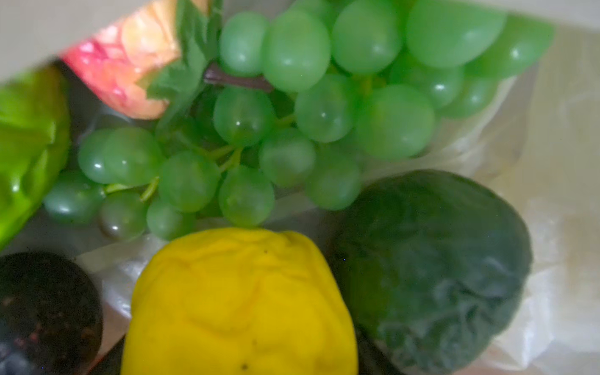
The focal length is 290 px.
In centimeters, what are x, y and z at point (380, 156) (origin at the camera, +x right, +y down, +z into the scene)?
(2.1, -0.8, 8.4)

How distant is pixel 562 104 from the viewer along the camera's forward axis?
0.102 metres

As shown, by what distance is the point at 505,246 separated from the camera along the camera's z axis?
0.093 m

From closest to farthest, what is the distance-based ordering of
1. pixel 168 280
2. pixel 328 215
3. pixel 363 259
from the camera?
pixel 168 280, pixel 363 259, pixel 328 215

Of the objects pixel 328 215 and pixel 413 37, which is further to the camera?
pixel 328 215

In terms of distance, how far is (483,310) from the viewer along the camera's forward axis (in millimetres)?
91

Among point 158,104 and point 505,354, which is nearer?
point 158,104

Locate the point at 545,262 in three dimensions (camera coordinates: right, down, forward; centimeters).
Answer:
(8.2, 2.4, 11.7)

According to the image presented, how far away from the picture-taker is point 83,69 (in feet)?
0.193

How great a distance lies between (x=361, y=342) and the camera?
8.7 cm

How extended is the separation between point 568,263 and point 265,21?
120mm

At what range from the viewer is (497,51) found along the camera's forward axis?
82 millimetres

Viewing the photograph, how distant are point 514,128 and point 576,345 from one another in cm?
7.6

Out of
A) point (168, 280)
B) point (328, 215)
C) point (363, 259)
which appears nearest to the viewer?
point (168, 280)

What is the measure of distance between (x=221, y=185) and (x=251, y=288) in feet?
0.106

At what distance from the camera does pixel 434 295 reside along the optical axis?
0.086 meters

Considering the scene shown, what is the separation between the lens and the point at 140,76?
0.062 metres

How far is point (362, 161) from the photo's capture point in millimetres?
103

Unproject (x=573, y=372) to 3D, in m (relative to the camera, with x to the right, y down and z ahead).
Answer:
(0.094, 0.061, 0.123)

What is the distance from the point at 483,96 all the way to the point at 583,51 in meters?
0.029

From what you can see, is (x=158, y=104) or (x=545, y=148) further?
(x=545, y=148)

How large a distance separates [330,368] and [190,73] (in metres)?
0.078

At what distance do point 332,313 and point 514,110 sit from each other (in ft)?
0.292
